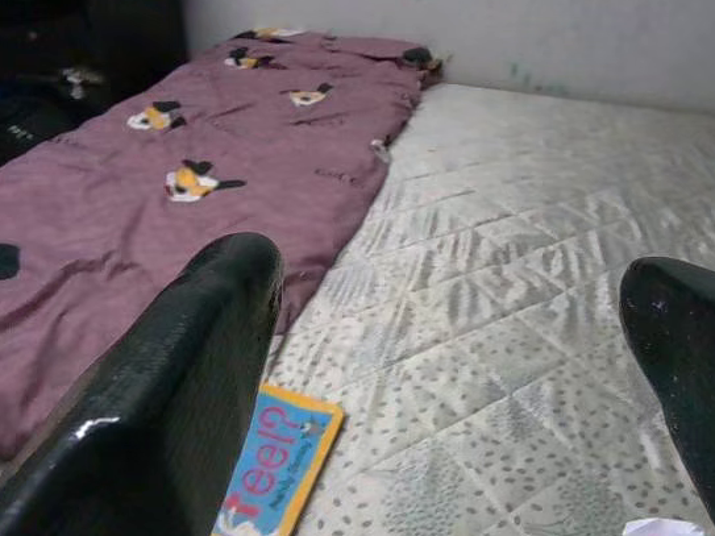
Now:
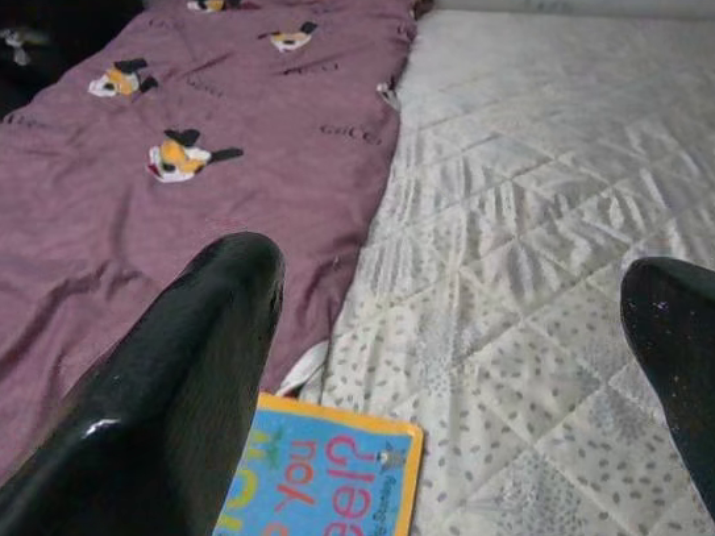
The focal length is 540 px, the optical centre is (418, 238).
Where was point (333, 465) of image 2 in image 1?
[263, 427]
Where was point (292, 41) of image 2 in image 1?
[308, 98]
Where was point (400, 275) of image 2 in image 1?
[356, 294]
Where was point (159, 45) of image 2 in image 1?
[194, 91]
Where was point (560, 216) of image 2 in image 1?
[507, 261]
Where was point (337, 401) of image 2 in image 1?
[280, 383]
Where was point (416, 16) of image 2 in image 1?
[423, 87]
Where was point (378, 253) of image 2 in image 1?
[342, 275]
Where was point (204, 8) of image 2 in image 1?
[239, 65]
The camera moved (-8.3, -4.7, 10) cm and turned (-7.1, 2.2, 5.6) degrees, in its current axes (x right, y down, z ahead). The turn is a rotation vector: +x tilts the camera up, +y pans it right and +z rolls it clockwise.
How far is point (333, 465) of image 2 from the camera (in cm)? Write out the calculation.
Match in image 1: (263, 427)
Lens distortion: small
Without the rotation = (263, 427) rotated by (7.1, -2.2, -5.6) degrees = (262, 371)
Disparity in y = 371 - 465 = -94 px
Pixels from centre = 371 - 238 = 133 px
Depth = (focal length · move down - pixels from centre · move ahead) / disparity = (540 · (-4.7) - 133 · 10) / (-94) = (-2538 - 1330) / (-94) = -3868 / (-94) = 41.1 cm
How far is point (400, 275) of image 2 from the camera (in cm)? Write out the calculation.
Match in image 1: (356, 294)
Lens distortion: small
Without the rotation = (356, 294) rotated by (7.1, -2.2, -5.6) degrees = (338, 234)
Disparity in x = 338 - 400 = -62 px
Pixels from centre = 338 - 418 = -80 px
Depth = (focal length · move right - pixels from centre · move ahead) / disparity = (540 · (-8.3) - (-80) · 10) / (-62) = (-4482 - (-800)) / (-62) = -3682 / (-62) = 59.4 cm
